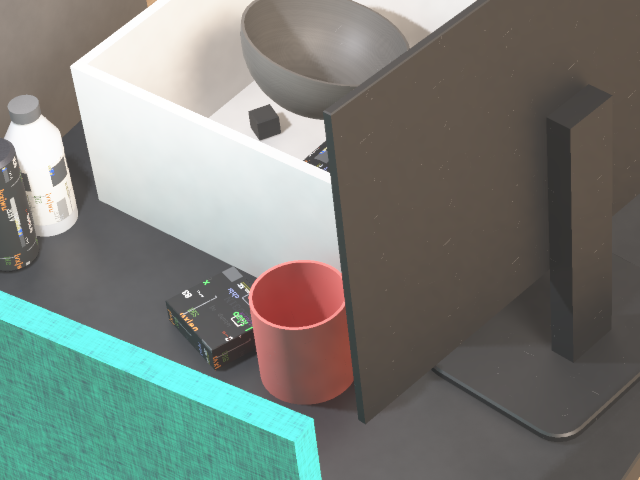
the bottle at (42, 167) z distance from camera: 2.01 meters
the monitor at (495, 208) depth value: 1.69 meters
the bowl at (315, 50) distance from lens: 2.05 meters
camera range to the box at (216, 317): 1.91 meters
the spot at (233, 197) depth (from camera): 1.93 meters
